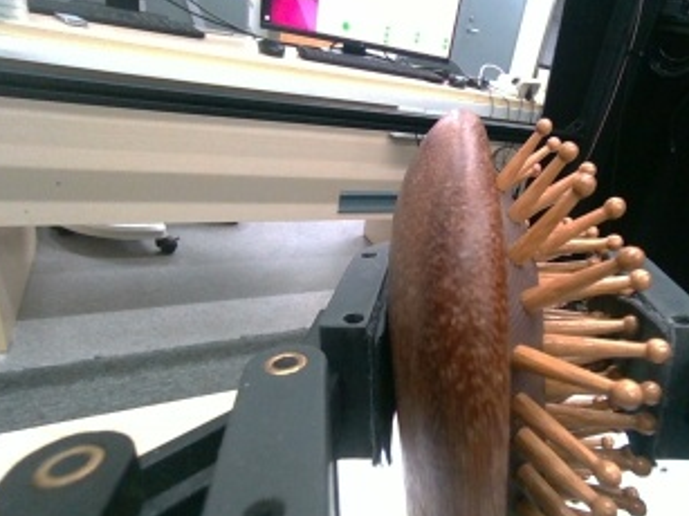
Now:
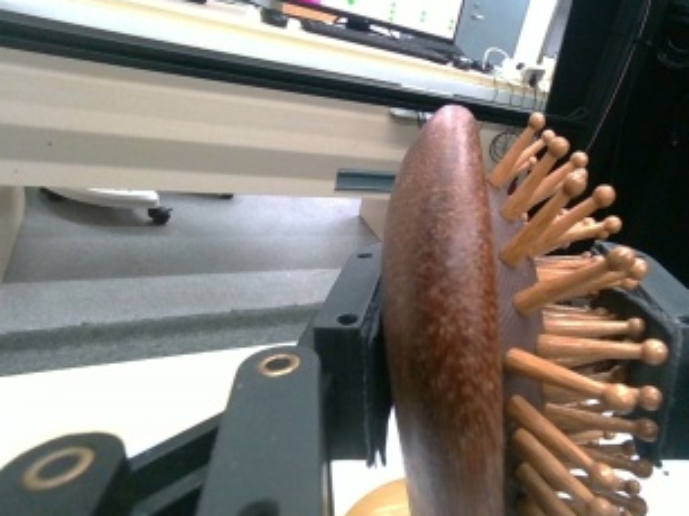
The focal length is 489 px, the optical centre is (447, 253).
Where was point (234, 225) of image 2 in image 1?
[241, 251]
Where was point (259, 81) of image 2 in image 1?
[258, 114]
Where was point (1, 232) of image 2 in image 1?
[14, 270]
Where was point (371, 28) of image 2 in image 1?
[367, 51]
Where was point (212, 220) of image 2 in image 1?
[218, 248]
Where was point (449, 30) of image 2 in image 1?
[444, 49]
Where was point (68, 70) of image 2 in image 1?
[74, 112]
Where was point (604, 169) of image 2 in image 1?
[605, 176]
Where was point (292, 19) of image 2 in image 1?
[289, 47]
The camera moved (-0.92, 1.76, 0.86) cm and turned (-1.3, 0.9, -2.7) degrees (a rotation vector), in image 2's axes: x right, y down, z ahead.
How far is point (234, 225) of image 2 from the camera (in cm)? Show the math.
Match in image 1: (241, 251)
Lens distortion: small
With the camera's turn undone = (241, 251) rotated by (1.3, -0.9, 2.7) degrees = (232, 230)
Parallax in y = 230 - 225 = 5 px, too small to triangulate
Depth ≈ 176.5 cm
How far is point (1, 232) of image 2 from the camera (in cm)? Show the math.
Match in image 1: (14, 270)
Lens distortion: small
With the camera's turn undone = (14, 270) rotated by (1.3, -0.9, 2.7) degrees = (0, 238)
Parallax in y = 238 - 232 = 6 px, too small to triangulate
Depth ≈ 122.4 cm
